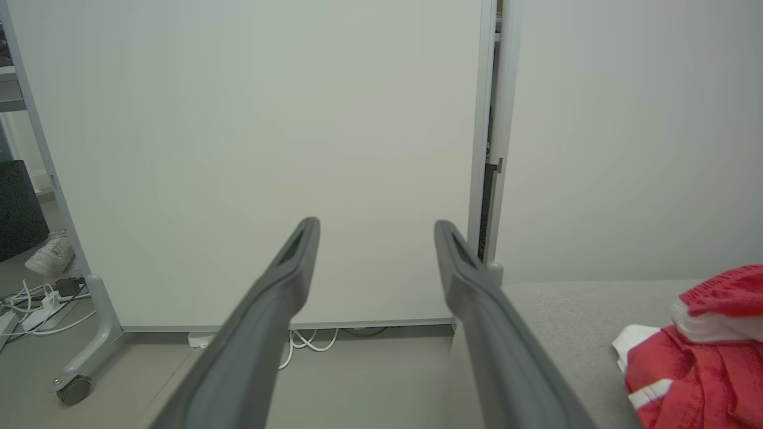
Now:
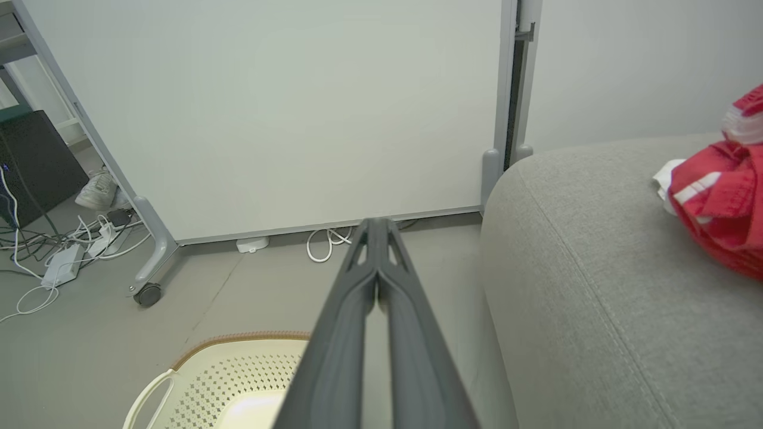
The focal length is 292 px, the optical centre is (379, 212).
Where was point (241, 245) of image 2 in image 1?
[192, 339]
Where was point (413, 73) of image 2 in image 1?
[392, 190]
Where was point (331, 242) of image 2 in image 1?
[293, 344]
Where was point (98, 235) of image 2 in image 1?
[39, 304]
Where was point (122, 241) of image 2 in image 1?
[64, 315]
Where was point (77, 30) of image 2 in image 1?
[73, 113]
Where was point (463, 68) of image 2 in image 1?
[437, 190]
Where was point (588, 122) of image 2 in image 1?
[552, 247]
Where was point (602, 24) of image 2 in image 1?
[561, 165]
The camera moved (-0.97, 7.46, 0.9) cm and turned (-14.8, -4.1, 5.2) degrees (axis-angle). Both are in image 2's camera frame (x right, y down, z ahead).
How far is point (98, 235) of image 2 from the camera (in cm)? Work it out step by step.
In image 1: (39, 304)
Lens distortion: too large to triangulate
Estimated depth ≈ 108.5 cm
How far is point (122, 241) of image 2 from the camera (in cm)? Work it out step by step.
In image 1: (64, 315)
Lens distortion: too large to triangulate
Estimated depth ≈ 109.0 cm
